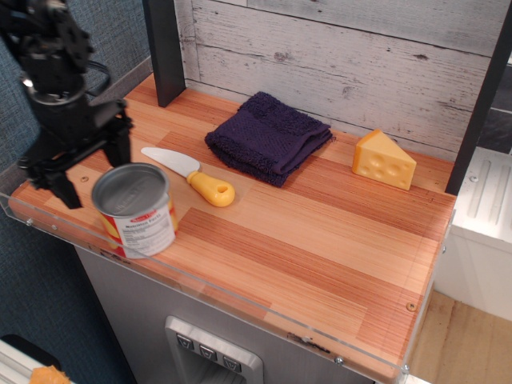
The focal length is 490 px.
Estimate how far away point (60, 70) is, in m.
0.342
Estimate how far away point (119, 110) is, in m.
0.418
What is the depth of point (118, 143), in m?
0.426
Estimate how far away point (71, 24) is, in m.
0.333
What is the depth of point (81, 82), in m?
0.369
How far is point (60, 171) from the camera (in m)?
0.394
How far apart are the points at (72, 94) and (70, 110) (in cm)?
1.8
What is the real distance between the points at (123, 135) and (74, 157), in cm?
4.6
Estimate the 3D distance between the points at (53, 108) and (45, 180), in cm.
6.9
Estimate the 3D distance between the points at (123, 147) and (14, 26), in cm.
15.7
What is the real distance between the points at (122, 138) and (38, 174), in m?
0.075
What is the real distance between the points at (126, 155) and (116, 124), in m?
0.032
